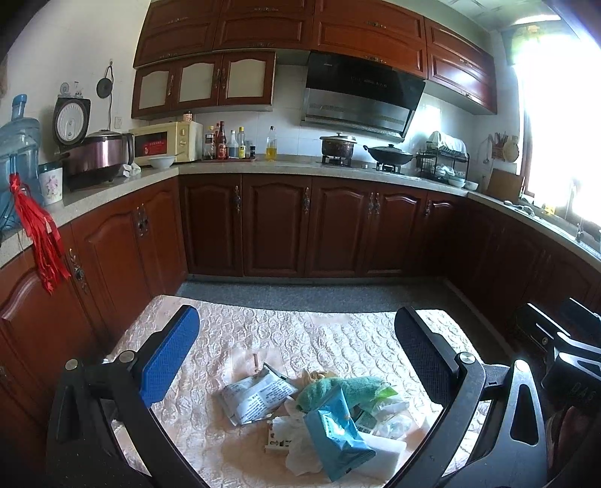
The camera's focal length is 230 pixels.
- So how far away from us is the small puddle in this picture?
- This photo doesn't show any small puddle.
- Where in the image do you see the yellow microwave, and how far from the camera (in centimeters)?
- 167,143, 126cm
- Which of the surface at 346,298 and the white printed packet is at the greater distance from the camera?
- The surface at 346,298 is more distant.
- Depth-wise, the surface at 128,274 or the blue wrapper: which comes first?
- Looks like the blue wrapper.
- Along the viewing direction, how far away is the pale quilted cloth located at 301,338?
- Looks like 48cm.
